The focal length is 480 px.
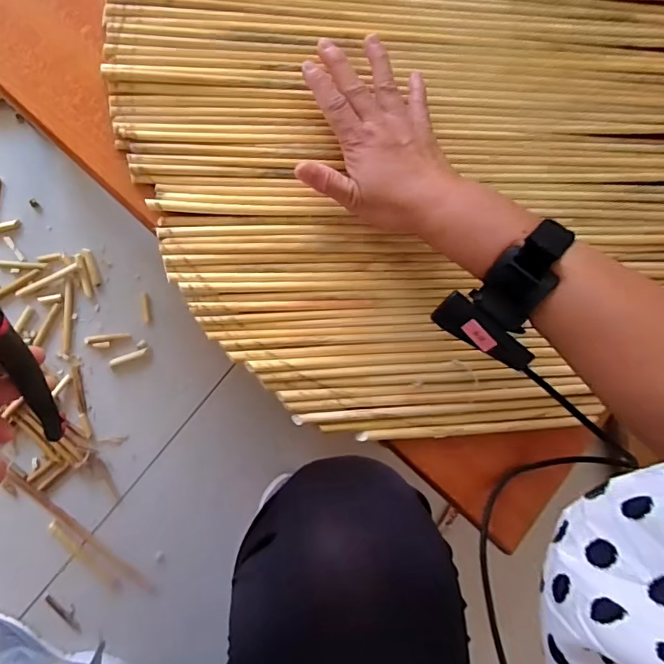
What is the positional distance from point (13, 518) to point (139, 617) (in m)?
0.20

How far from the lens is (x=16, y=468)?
532 mm

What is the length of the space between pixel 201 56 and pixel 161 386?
1.306 ft

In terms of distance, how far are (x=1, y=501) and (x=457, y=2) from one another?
725 mm

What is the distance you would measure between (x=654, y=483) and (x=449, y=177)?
0.727ft

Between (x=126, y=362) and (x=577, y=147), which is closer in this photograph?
(x=577, y=147)

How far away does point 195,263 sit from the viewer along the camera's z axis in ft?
1.21

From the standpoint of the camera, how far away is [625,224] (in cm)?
51.9

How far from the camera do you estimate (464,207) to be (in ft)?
1.16

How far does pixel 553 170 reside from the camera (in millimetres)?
492

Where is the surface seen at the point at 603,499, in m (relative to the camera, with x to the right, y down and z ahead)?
(0.148, 0.093, 0.320)

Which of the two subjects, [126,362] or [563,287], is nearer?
[563,287]

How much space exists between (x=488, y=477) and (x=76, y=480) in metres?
0.46

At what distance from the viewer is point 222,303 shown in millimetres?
375

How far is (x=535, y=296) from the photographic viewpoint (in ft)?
1.12

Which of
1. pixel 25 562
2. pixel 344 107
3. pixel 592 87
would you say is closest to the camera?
pixel 344 107

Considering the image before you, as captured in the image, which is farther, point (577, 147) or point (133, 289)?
point (133, 289)

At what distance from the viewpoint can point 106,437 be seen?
0.57 meters

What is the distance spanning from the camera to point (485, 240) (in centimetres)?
35.1

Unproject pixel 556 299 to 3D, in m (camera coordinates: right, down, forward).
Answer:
(0.136, -0.024, 0.337)

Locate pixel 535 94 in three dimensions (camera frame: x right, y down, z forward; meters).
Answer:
(0.179, -0.222, 0.463)

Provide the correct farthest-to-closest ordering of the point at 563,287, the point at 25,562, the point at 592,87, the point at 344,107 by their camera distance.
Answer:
the point at 25,562 > the point at 592,87 > the point at 344,107 > the point at 563,287

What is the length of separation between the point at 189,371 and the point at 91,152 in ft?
1.08
